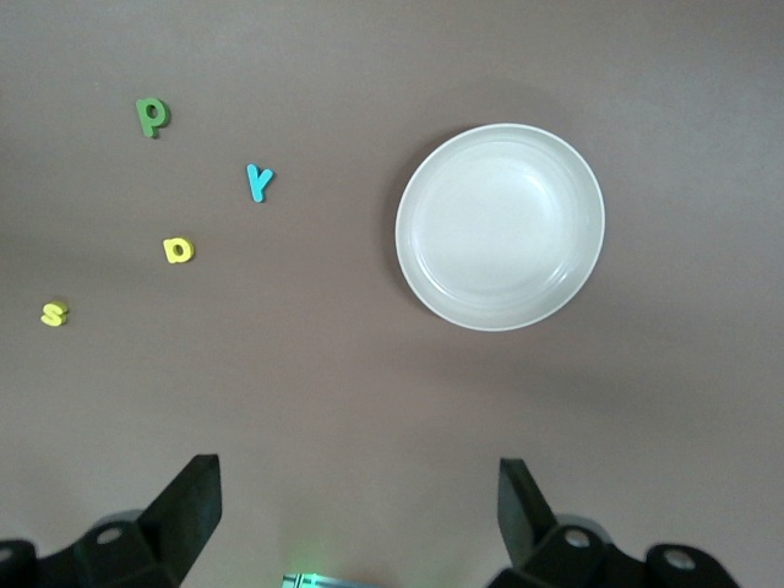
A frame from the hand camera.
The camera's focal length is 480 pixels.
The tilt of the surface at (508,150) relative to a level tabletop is 16 degrees.
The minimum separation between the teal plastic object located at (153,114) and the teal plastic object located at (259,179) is 3 inches.
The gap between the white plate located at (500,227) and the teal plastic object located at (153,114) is 9 inches.
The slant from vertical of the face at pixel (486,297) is 77 degrees.
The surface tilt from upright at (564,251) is 71 degrees.
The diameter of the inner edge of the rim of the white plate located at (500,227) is 7 inches.
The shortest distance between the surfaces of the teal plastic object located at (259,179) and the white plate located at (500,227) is 5 inches.
